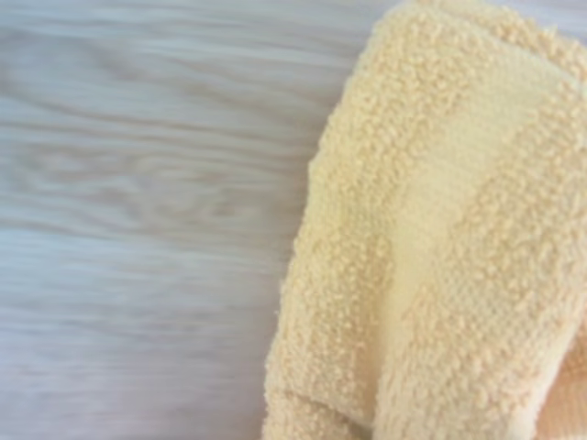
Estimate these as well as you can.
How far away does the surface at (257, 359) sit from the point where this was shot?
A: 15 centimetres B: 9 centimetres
A
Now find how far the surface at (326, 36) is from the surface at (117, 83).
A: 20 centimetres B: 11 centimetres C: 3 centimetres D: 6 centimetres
D
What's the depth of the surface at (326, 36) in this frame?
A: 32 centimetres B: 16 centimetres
B
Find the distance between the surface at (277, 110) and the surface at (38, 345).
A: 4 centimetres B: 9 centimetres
B
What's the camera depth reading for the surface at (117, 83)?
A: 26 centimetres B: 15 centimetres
B
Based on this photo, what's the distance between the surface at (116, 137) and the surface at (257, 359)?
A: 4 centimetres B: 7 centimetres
B
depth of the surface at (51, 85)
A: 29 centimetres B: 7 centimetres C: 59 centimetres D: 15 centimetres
D
